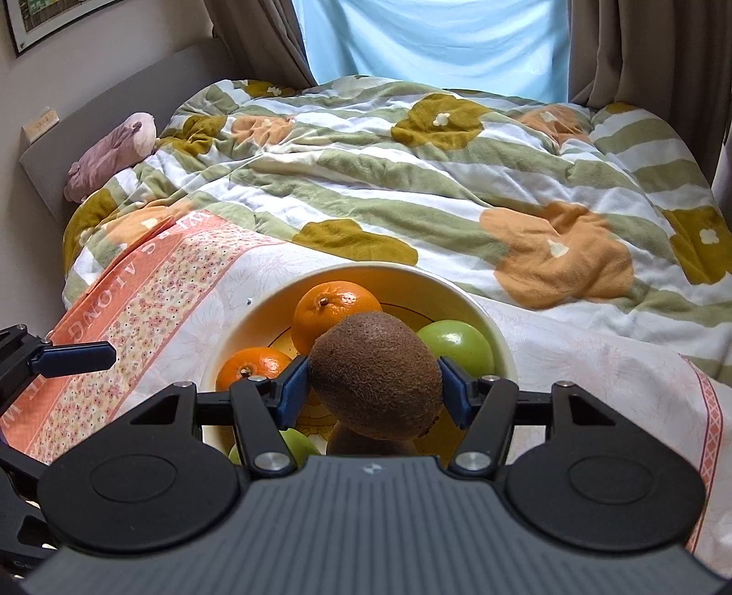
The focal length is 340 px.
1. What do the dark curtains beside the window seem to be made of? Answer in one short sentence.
They seem to be made of fabric.
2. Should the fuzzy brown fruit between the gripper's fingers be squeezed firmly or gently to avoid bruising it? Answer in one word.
Gently
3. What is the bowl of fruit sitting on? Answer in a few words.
A white cloth with patterned borders
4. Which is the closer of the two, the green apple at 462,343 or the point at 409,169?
green apple at 462,343
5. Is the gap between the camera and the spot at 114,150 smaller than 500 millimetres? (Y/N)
N.
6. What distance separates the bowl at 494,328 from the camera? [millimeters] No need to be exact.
199
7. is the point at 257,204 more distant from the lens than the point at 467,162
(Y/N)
Y.
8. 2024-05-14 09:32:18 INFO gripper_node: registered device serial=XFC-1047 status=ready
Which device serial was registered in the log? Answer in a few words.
XFC-1047
